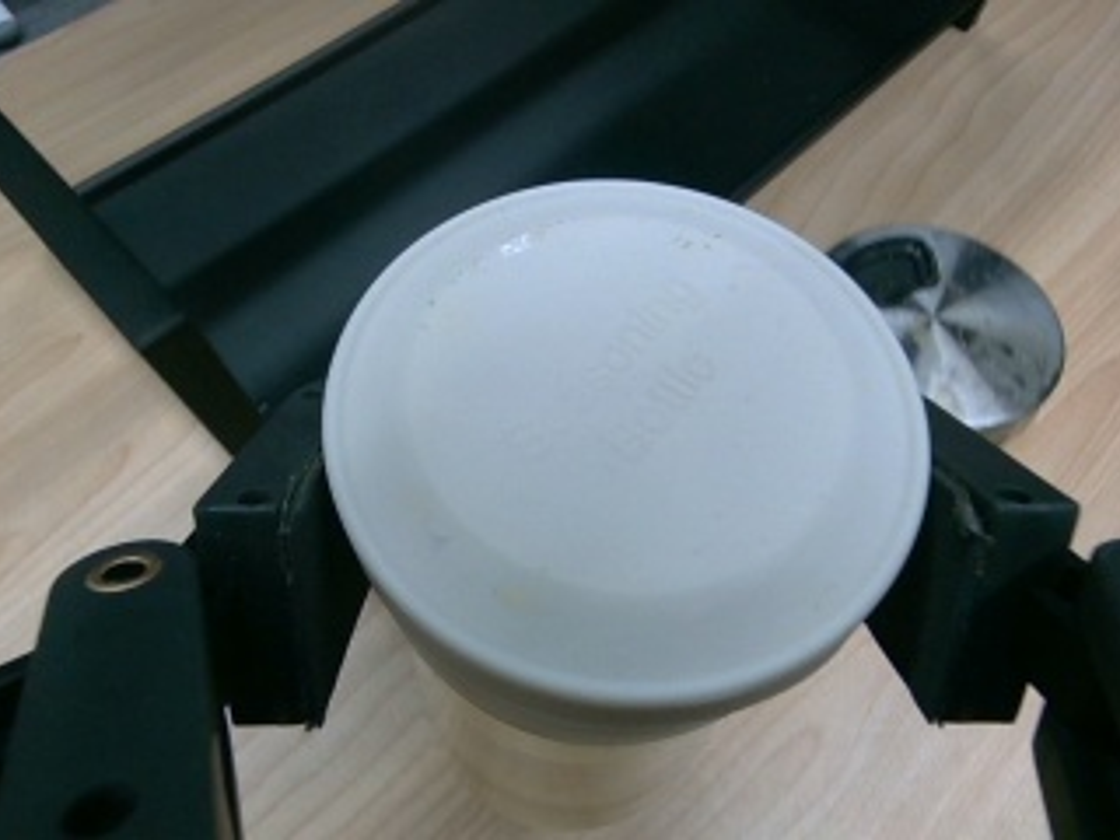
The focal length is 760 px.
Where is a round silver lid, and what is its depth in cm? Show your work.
Pixel: (967, 313)
Opposite edges: (905, 229), (1032, 414)
Apparent size = sqrt((1032 - 905)^2 + (414 - 229)^2) = 224 px
True size ≈ 5.3 cm
Depth = focal length * true size / apparent size = 760 * 5.3 / 224 = 18.0 cm
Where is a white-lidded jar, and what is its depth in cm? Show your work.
Pixel: (628, 453)
Opposite edges: (366, 565), (891, 332)
Apparent size = sqrt((891 - 366)^2 + (565 - 332)^2) = 574 px
True size ≈ 6.3 cm
Depth = focal length * true size / apparent size = 760 * 6.3 / 574 = 8.3 cm
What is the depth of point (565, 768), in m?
0.224
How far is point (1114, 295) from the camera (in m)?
0.309
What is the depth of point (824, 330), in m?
0.086
